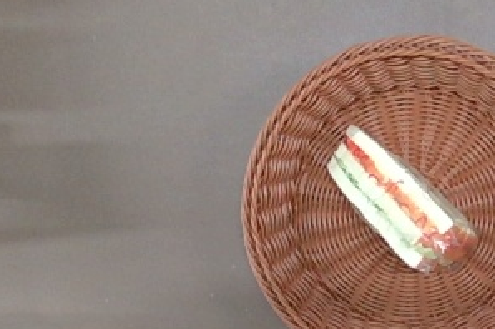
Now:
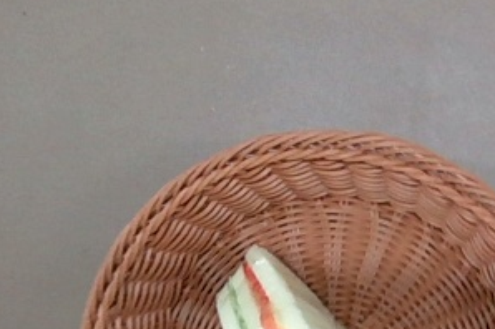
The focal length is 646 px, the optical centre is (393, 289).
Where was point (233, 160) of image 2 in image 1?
[334, 65]
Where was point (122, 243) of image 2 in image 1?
[265, 130]
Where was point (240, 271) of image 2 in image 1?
[341, 146]
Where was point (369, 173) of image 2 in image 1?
[424, 64]
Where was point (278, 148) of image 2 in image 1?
[363, 53]
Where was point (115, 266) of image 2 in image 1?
[262, 147]
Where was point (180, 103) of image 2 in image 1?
[284, 36]
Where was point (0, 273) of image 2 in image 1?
[170, 173]
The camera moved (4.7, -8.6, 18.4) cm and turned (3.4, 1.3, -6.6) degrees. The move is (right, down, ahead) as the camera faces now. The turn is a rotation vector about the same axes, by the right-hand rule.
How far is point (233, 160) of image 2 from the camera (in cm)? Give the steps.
Same point in image 1: (334, 65)
Lens distortion: small
With the camera's turn undone = (334, 65) rotated by (-3.4, -1.3, 6.6) degrees = (344, 101)
Disparity in x = 344 − 233 = 111 px
Pixels from centre = 344 − 393 = -49 px
Depth = (focal length × move right − pixels from centre × move ahead) ÷ disparity = (646 × 4.7 − (-49) × 18.4) ÷ 111 = (3036.2 − (-901.6)) ÷ 111 = 3937.8 ÷ 111 = 35.5 cm
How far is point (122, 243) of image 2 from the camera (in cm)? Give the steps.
Same point in image 1: (265, 130)
Lens distortion: small
With the camera's turn undone = (265, 130) rotated by (-3.4, -1.3, 6.6) degrees = (268, 155)
Disparity in x = 268 − 122 = 146 px
Pixels from centre = 268 − 393 = -125 px
Depth = (focal length × move right − pixels from centre × move ahead) ÷ disparity = (646 × 4.7 − (-125) × 18.4) ÷ 146 = (3036.2 − (-2300)) ÷ 146 = 5336.2 ÷ 146 = 36.5 cm
